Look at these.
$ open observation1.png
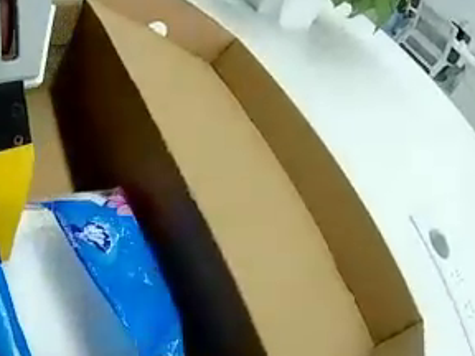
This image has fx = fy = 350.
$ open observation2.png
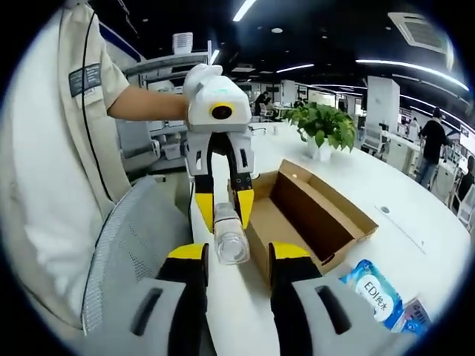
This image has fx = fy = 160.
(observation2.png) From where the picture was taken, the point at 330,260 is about 18 cm away.
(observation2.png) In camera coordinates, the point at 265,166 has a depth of 68 cm.
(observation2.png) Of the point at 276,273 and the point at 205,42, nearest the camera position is the point at 276,273.
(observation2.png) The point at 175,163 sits 254 cm from the camera.
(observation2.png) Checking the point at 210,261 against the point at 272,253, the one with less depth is the point at 272,253.
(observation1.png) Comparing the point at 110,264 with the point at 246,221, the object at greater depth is the point at 246,221.
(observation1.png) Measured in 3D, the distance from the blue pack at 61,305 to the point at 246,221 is 9 cm.
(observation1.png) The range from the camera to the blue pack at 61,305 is 12 cm.
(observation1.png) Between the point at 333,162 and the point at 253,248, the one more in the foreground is the point at 253,248.
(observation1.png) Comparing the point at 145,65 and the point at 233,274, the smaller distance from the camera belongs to the point at 233,274.
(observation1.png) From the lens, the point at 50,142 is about 22 cm away.
